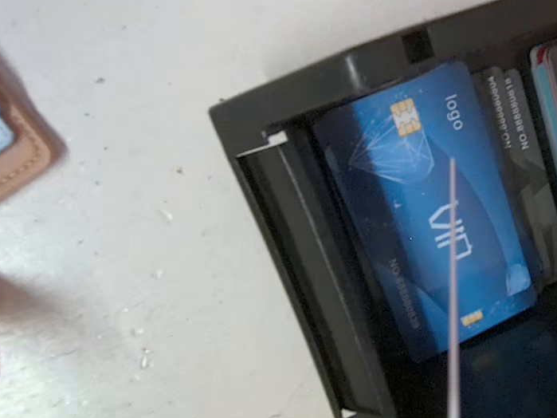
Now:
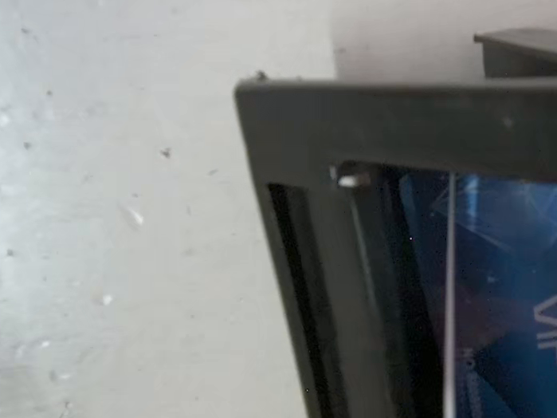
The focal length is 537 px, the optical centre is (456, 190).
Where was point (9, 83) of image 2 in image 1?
[82, 147]
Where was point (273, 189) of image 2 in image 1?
[240, 161]
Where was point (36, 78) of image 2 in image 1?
[97, 141]
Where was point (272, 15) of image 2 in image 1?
[227, 72]
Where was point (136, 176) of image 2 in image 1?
[164, 189]
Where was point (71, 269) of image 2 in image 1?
[134, 256]
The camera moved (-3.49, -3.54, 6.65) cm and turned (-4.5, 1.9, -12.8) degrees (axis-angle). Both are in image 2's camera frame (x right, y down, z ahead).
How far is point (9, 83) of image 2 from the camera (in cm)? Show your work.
In image 1: (82, 147)
Lens distortion: small, but non-square pixels can throw off triangulation
Depth ≈ 10.6 cm
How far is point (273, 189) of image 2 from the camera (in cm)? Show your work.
In image 1: (240, 161)
Lens distortion: small
Without the rotation = (240, 161) rotated by (4.5, -1.9, 12.8) degrees = (234, 68)
Disparity in y = 68 - 189 = -121 px
Pixels from centre = 68 - 190 = -122 px
Depth = (focal length * move down - pixels from centre * move ahead) / disparity = (537 * (-3.54) - (-122) * 6.65) / (-121) = (-1900.98 - (-811.3)) / (-121) = -1089.68 / (-121) = 9.0 cm
